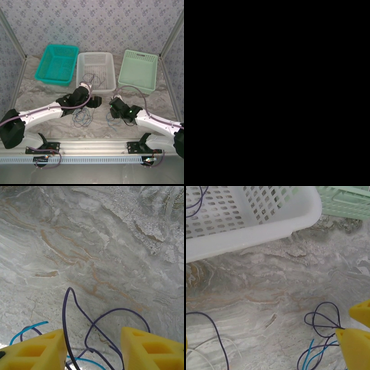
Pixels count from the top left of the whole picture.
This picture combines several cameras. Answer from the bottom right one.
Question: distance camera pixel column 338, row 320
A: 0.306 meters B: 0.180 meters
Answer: A

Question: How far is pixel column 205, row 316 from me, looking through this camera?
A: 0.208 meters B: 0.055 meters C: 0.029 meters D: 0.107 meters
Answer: A

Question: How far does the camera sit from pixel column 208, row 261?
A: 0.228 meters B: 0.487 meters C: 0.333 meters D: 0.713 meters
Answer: A

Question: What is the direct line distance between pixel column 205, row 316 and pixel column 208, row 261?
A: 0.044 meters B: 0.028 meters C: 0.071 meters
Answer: C

